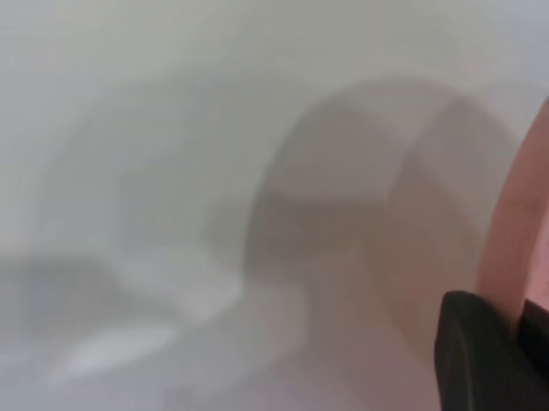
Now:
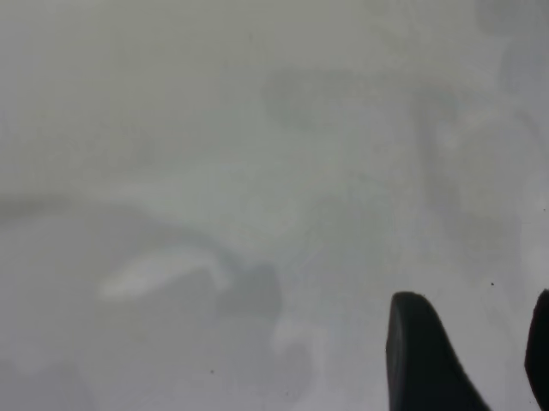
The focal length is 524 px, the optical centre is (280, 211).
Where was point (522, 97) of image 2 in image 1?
out of view
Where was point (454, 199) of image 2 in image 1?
out of view
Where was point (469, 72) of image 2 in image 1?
out of view
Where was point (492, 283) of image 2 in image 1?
out of view
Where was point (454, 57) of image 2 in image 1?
out of view
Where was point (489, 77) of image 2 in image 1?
out of view
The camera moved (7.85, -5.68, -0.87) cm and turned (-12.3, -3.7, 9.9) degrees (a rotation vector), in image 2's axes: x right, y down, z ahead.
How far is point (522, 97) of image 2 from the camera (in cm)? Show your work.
Same point in image 1: out of view, so can't triangulate
Depth ~ 30.4 cm
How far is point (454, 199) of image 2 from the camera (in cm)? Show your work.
Same point in image 1: out of view, so can't triangulate
Depth ~ 27.6 cm
